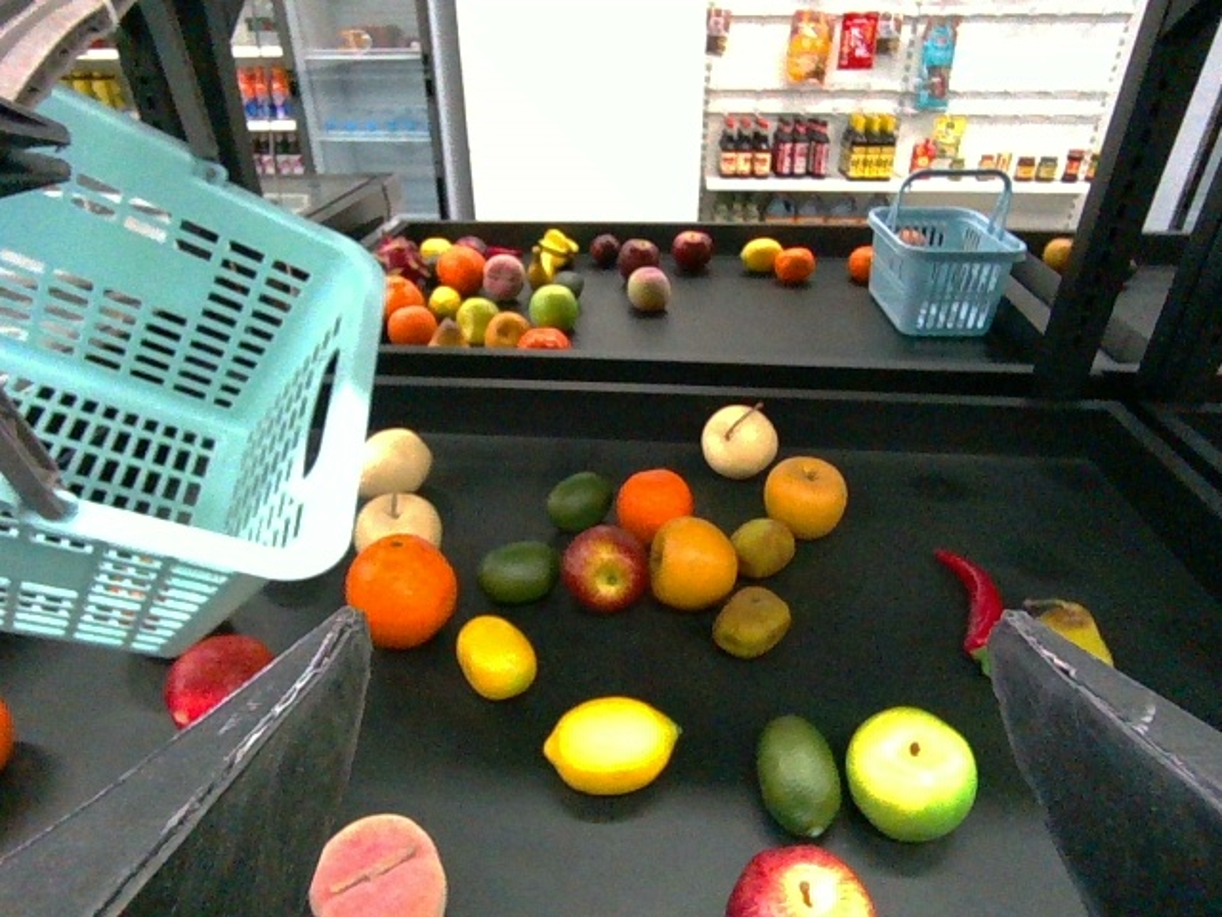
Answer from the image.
need width of the small yellow fruit
Tell me briefly. -> About 6.0 centimeters across.
need width of the yellow lemon
Tell me briefly. -> About 8.0 centimeters across.
Which has the larger distance to the camera, the avocado or the orange? Answer in a sentence. -> The orange is further away.
Please tell me whether the small blue basket or the small yellow fruit is farther from the camera. Answer in a sentence. -> It would be the small blue basket.
Find the distance between the green apple at <911, 774> and the avocado at <797, 774>. Tell me briefly. -> Best guess: 7.5 centimeters.
Looking at this photo, what's the depth of the red chili? Tell me briefly. -> Looks like 72.8 centimeters.
distance from the shelf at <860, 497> to the red apple at <800, 885>? Tell me briefly. -> Around 54.9 centimeters, point to point.
How much is the distance from the red chili at <974, 598> to the small blue basket at <946, 268>? Tell me briefly. -> Close to 87.2 centimeters.
